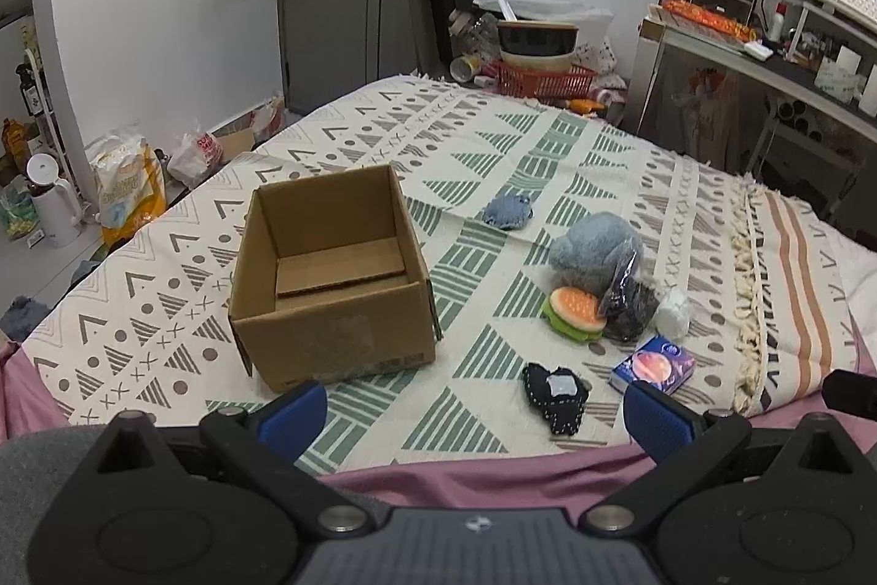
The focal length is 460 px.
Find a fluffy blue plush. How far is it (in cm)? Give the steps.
Location: (585, 254)
Opposite edges: (566, 283), (618, 216)
Span in the image = sqrt((618 - 566)^2 + (283 - 216)^2) = 85 px
Actual span: about 8.4 cm
Depth = focal length * actual span / span in the image = 460 * 8.4 / 85 = 45.5 cm
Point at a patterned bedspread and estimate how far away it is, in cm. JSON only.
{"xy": [141, 335], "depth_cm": 38.9}
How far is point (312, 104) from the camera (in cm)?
168.4
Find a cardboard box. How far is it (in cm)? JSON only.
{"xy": [326, 315], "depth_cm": 31.1}
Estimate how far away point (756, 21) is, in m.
0.78
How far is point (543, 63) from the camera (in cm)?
78.7
